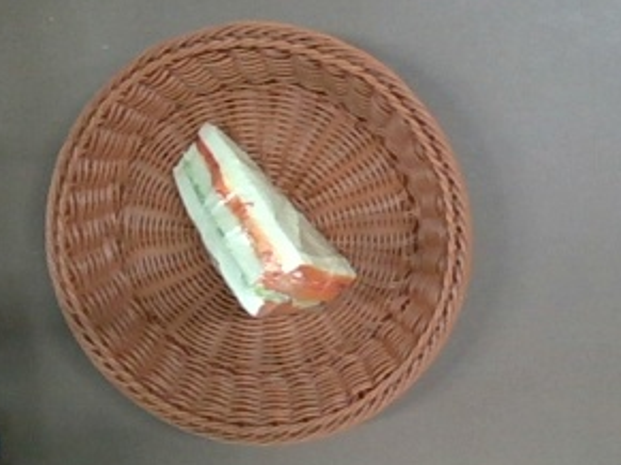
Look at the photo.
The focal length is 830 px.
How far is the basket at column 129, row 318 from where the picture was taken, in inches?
24.6 inches
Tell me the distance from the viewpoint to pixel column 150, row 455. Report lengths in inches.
26.3 inches
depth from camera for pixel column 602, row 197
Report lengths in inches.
23.9 inches
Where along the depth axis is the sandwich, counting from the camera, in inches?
20.6 inches
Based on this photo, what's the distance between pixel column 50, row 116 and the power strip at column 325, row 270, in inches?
no power strip in view
